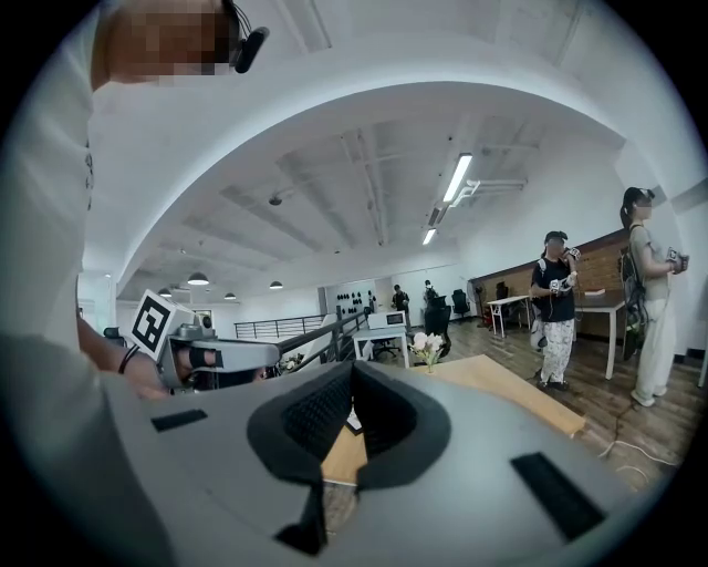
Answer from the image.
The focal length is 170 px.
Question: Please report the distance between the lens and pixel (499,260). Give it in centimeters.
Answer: 334.5 cm

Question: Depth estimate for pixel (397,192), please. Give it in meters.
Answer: 3.314 m

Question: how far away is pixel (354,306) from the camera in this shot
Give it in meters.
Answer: 5.149 m

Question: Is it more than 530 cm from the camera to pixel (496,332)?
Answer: no

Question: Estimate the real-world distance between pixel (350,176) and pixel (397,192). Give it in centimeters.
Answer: 118.3 cm

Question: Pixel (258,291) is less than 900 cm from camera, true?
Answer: yes

